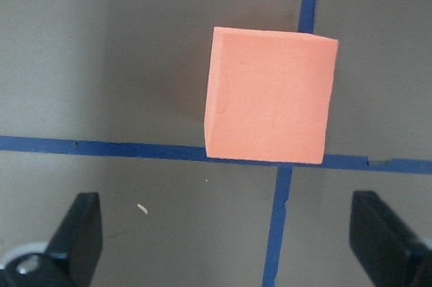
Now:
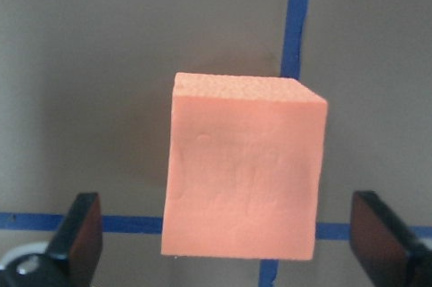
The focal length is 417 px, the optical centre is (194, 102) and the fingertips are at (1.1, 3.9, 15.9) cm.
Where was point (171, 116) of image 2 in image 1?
[211, 57]
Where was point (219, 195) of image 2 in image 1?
[253, 112]
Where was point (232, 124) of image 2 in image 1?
[264, 56]
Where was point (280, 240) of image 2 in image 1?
[298, 147]
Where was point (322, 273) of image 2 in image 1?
[326, 196]
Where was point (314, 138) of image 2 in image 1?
[328, 68]
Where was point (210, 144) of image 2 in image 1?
[247, 71]
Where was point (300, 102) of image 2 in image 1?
[318, 40]
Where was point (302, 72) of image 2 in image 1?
[315, 27]
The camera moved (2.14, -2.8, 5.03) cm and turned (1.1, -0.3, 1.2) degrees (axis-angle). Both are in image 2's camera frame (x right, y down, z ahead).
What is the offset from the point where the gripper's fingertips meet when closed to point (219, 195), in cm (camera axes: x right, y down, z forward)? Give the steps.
In image 1: (253, 112)
Lens distortion: small
Corrected for the turn = (253, 112) rotated by (-1.1, 0.3, -1.2) degrees = (256, 119)
Shift in y = 119 - 195 = -76 px
Pixels from centre = 119 - 102 = 17 px
Depth = (focal length × move down - pixels from centre × move ahead) / shift = (417 × (-2.8) - 17 × 5.03) / (-76) = (-1167.6 - 85.51) / (-76) = -1253.11 / (-76) = 16.5 cm
Right of the camera = (x - centre x) × depth / focal length = (219 - 194) × 16.5 / 417 = 1.0 cm
Down from the camera = (y - centre y) × depth / focal length = (195 - 102) × 16.5 / 417 = 3.7 cm
Offset = (right, down, depth) - fingertips = (1.0, 3.7, 16.5) - (1.1, 3.9, 15.9) = (-0.1, -0.2, 0.6) cm
Between the fingers? maybe
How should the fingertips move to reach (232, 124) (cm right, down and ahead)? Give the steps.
In image 1: (264, 56)
Lens distortion: small
Corrected for the turn = (264, 56) rotated by (-1.1, 0.3, -1.2) degrees = (265, 63)
Shift in y = 63 - 124 = -61 px
Pixels from centre = 63 - 102 = -39 px
Depth = (focal length × move down - pixels from centre × move ahead) / shift = (417 × (-2.8) - (-39) × 5.03) / (-61) = (-1167.6 - (-196.17)) / (-61) = -971.43 / (-61) = 15.9 cm
Right of the camera = (x - centre x) × depth / focal length = (232 - 194) × 15.9 / 417 = 1.4 cm
Down from the camera = (y - centre y) × depth / focal length = (124 - 102) × 15.9 / 417 = 0.8 cm
Offset = (right, down, depth) - fingertips = (1.4, 0.8, 15.9) - (1.1, 3.9, 15.9) = (0.3, -3.1, 0.0) cm
Between the fingers? no
